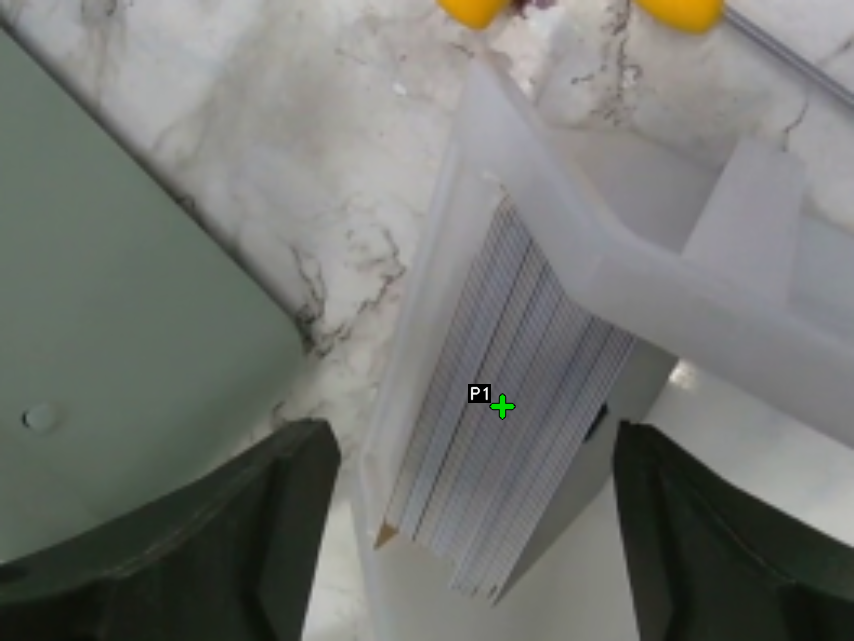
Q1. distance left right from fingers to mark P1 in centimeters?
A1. Right by 0.6 cm

